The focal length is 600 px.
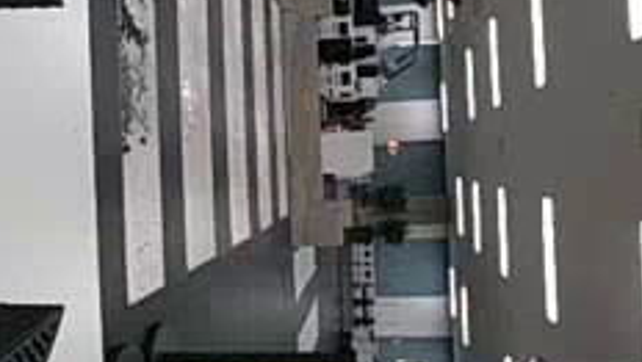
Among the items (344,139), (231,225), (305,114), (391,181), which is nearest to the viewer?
(231,225)

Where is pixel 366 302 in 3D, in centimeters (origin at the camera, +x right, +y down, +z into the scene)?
(99.9, 274.8, 1388.0)

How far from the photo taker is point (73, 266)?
1.801 feet

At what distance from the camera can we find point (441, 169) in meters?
13.600

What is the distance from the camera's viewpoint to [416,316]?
13.787m

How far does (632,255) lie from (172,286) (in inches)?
122.56

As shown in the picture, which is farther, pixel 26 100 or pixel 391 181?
pixel 391 181

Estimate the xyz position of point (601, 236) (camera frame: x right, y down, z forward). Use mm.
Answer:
(2154, 422, 4824)

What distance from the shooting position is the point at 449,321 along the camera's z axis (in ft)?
45.065

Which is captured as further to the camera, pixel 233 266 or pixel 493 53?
pixel 493 53

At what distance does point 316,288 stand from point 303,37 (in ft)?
11.704

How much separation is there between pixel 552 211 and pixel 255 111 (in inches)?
123.73

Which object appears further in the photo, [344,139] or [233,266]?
[344,139]

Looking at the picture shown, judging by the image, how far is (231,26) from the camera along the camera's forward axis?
13.880ft

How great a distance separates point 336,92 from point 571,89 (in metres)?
4.430

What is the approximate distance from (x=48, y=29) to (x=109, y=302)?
1909 mm

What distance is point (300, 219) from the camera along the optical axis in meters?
6.817

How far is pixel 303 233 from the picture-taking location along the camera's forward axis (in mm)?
6753

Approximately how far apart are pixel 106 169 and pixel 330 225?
4786 millimetres

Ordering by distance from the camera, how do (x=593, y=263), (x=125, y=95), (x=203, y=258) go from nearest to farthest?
(x=125, y=95) → (x=203, y=258) → (x=593, y=263)

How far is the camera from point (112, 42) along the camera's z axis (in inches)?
90.51

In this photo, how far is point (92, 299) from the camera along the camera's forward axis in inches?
23.07

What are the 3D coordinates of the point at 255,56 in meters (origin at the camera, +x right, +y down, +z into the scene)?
(-0.564, -1.070, 5.089)
